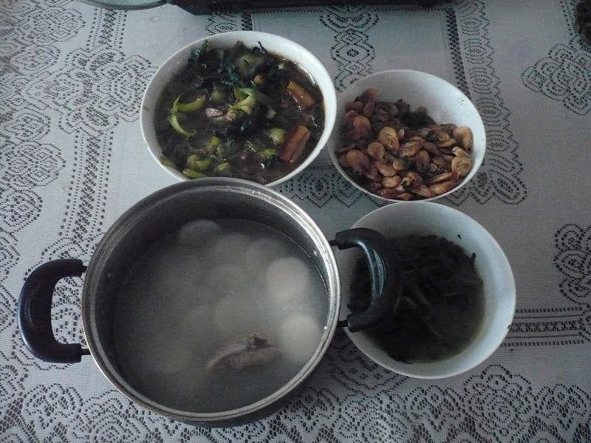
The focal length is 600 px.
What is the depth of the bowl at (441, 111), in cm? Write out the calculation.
Edge pixels: (329, 140), (486, 140)
Real span ≈ 17.6 cm
Span in pixels = 486 - 329 = 157 px
Depth = focal length · real span / span in pixels = 600 · 17.6 / 157 = 67.3 cm
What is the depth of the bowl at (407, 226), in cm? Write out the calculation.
Edge pixels: (341, 290), (516, 290)
Real span ≈ 17.2 cm
Span in pixels = 516 - 341 = 175 px
Depth = focal length · real span / span in pixels = 600 · 17.2 / 175 = 59.0 cm
